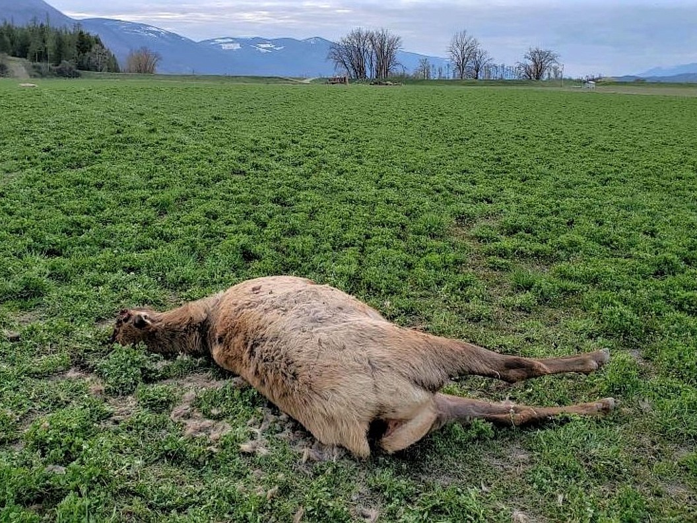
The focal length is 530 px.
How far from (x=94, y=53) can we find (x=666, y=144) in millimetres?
80136

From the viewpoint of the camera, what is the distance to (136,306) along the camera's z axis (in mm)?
5808

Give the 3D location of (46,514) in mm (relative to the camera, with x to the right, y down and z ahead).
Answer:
(-1728, 1446, 3053)

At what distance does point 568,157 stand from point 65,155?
12.7 metres

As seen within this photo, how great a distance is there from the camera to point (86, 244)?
7.32 m

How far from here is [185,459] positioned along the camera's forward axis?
3.59 m

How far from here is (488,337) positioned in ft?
17.4

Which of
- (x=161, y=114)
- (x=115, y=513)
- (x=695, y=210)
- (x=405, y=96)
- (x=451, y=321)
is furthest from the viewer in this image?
(x=405, y=96)

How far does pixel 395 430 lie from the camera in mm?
3495

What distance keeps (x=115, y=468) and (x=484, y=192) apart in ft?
29.8

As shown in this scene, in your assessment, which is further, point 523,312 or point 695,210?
point 695,210

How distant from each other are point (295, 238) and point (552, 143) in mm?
12044

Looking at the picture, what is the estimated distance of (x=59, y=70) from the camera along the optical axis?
6161cm

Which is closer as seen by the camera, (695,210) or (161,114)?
(695,210)

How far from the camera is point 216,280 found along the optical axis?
6.46 metres

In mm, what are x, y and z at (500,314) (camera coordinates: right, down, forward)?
(1684, 588, 5840)

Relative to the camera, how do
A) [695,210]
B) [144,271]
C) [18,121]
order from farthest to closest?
[18,121]
[695,210]
[144,271]

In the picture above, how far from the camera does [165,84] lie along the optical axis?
127 feet

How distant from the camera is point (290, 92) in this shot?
3414 cm

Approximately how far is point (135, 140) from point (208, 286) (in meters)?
9.69

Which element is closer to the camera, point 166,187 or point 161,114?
point 166,187

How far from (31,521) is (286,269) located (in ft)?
14.1

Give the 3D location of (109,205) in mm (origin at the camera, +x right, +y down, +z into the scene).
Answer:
(-4031, -940, 8977)
